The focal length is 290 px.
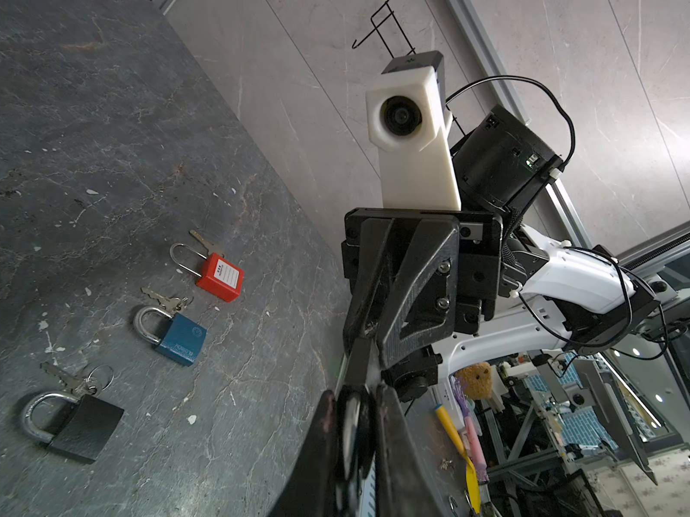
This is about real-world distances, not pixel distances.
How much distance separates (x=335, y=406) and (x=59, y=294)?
0.866 ft

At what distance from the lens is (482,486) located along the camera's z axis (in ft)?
2.288

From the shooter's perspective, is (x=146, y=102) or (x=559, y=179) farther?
(x=559, y=179)

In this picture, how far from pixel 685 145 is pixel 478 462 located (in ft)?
2.470

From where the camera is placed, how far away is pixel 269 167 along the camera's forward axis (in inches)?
25.01

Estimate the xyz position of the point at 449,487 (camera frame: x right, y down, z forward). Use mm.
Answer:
(208, 424, 583)

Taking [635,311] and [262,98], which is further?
[262,98]

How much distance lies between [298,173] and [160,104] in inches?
12.26

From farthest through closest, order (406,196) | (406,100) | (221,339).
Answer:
(221,339) > (406,196) > (406,100)

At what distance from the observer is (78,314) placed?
24.2 cm

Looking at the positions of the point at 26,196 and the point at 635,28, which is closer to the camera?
the point at 26,196

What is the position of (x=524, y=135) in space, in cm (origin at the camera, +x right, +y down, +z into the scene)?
(12.5, -8.0, 19.2)

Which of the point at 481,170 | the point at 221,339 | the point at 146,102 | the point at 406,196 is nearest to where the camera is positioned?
the point at 406,196

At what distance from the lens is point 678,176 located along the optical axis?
552mm

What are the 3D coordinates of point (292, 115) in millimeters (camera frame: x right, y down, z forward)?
(-119, -308, 657)

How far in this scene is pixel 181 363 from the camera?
283 millimetres

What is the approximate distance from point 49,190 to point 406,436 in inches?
13.70

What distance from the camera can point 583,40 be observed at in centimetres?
50.2

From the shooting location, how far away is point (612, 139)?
1.806ft

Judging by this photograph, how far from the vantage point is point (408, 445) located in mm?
69

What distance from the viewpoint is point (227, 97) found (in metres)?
0.666

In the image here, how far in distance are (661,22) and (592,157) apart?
22.7 centimetres

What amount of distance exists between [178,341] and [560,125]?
0.732m
